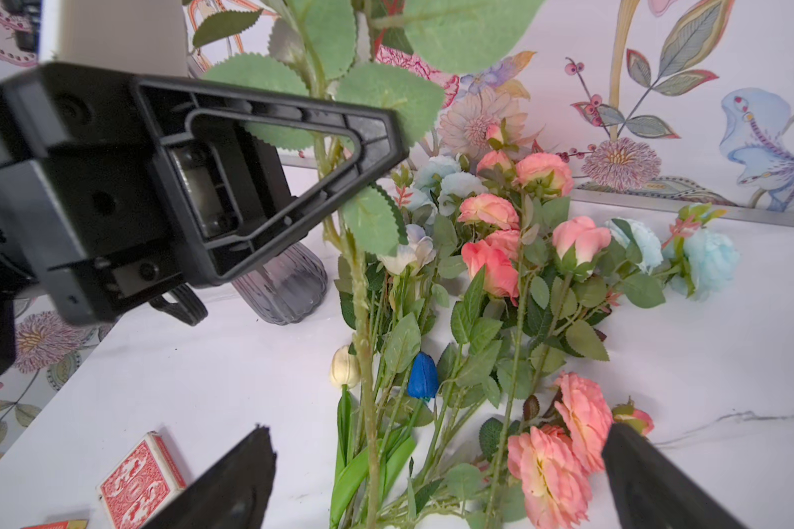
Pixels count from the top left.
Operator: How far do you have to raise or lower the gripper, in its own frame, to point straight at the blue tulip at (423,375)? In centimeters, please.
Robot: 16.4 centimeters down
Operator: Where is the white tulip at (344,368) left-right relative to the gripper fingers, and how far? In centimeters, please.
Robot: 10.4 centimeters to the left
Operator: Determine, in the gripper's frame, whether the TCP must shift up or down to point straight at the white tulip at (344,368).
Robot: down
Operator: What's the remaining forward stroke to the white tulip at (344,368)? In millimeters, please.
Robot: 219 millimeters
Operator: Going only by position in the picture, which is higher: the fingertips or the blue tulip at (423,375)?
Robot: the blue tulip at (423,375)
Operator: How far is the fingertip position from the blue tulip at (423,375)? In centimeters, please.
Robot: 25.6 centimeters
